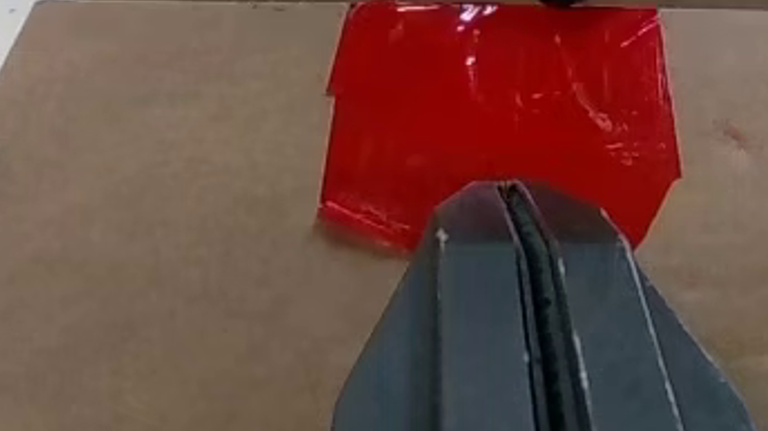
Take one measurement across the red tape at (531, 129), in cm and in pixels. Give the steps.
Physical size ≈ 4.5 cm
Edge pixels: (331, 123), (675, 135)
Apparent size = √((675 − 331)² + (135 − 123)²) = 344 px
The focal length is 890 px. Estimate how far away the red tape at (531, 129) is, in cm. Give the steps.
Depth = focal length × physical size / apparent size = 890 × 4.5 / 344 = 11.6 cm
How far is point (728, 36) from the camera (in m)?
0.128
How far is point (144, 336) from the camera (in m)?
0.100
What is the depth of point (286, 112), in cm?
12.0
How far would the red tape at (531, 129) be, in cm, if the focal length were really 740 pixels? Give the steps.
Depth = focal length × physical size / apparent size = 740 × 4.5 / 344 = 9.7 cm
